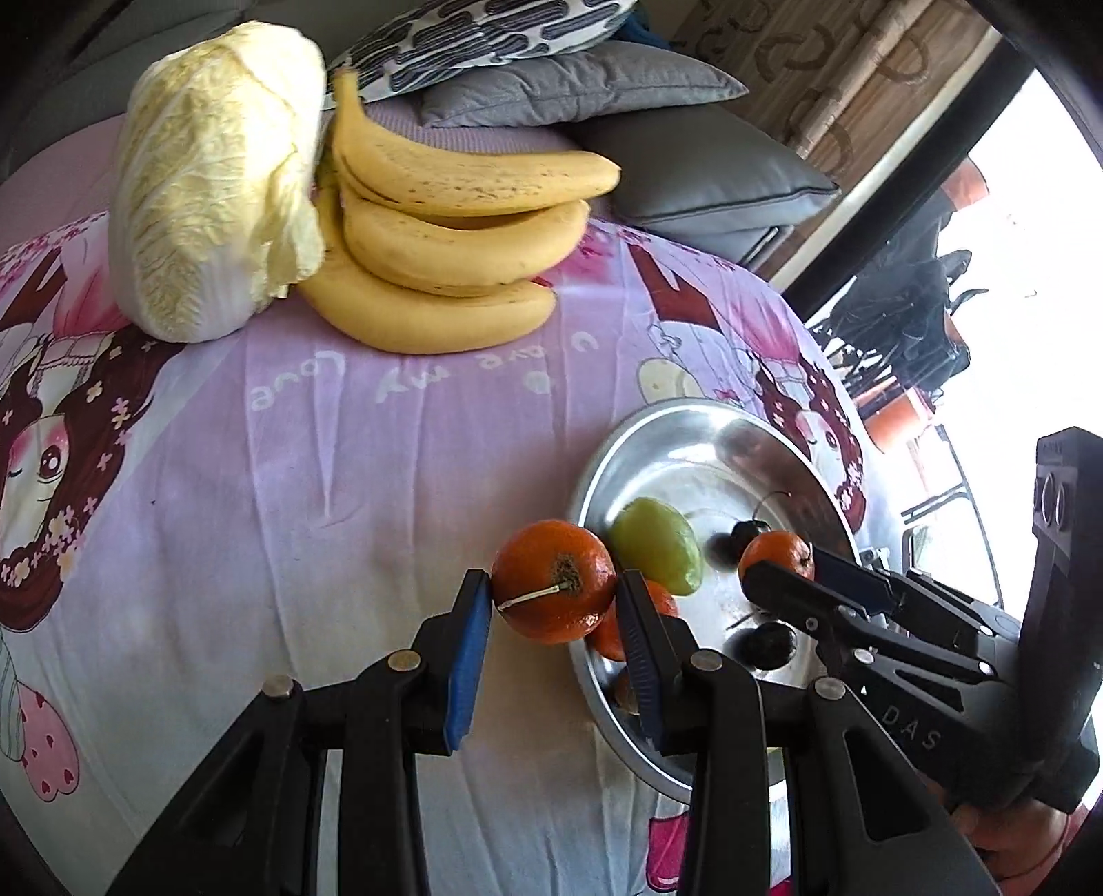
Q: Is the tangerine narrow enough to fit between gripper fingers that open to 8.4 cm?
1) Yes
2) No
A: 1
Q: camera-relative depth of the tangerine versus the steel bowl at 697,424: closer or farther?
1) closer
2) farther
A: 1
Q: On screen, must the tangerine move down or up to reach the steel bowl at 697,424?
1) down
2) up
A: 2
